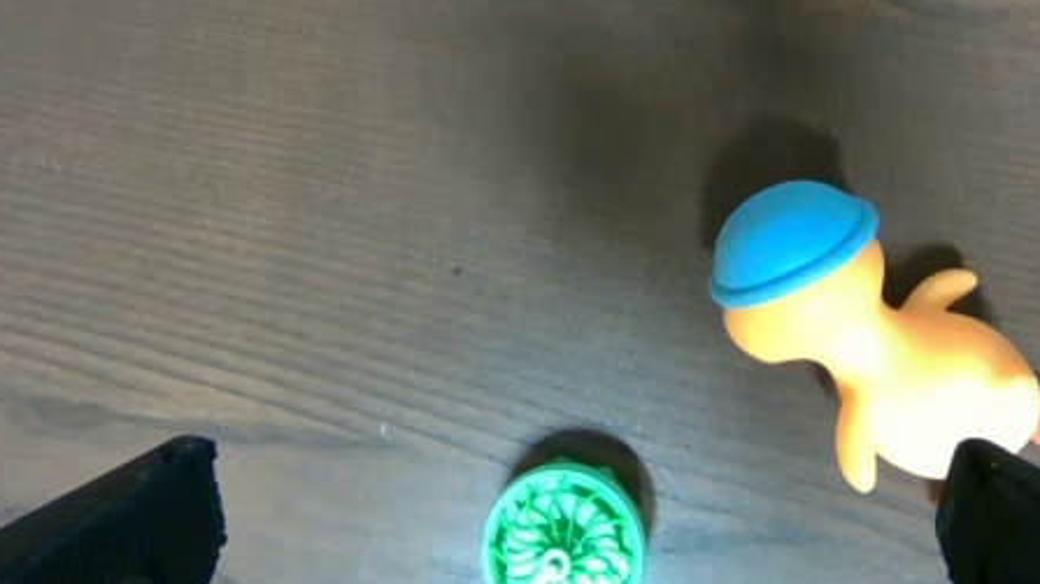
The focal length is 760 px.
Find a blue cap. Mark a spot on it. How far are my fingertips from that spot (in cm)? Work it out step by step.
Where the fingertips would meet: at (561, 480), depth ~ 9.5 cm
Blue cap: at (799, 231), depth ~ 21.3 cm
Forward = object depth - fingertip depth = 21.3 - 9.5 = 11.8 cm
Right of the fingertips ~ 6.6 cm
Down from the fingertips ~ -2.9 cm
Distance = sqrt(forward**2 + right**2 + down**2) = sqrt(11.8**2 + 6.6**2 + (-2.9)**2) = 13.8 cm
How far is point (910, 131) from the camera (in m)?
0.262
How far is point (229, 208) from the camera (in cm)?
29.0
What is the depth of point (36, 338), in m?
0.292
